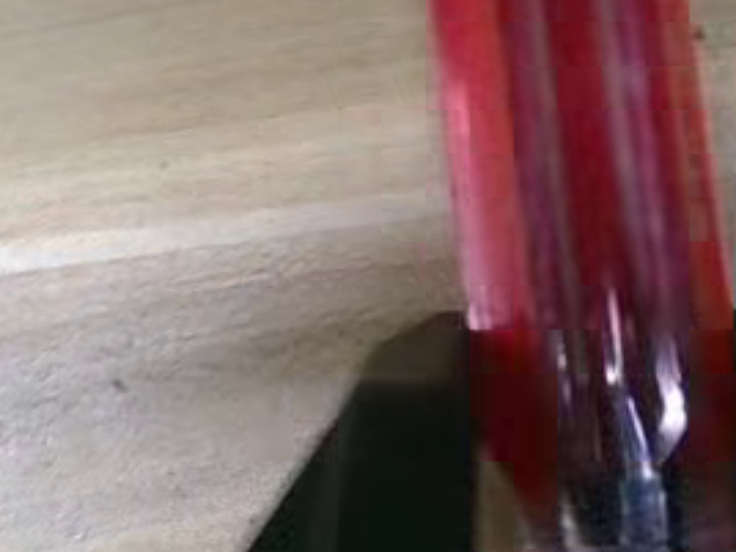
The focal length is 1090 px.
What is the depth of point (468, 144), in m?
0.096
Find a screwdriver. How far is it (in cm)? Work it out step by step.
Location: (608, 394)
Endpoints: (471, 336), (729, 299)
Span in pixels = sqrt((729 - 471)**2 + (336 - 299)**2) = 261 px
Actual span ~ 2.3 cm
Distance = focal length * actual span / span in pixels = 1090 * 2.3 / 261 = 9.6 cm
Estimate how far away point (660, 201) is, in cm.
9.1
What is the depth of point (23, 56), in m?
0.116
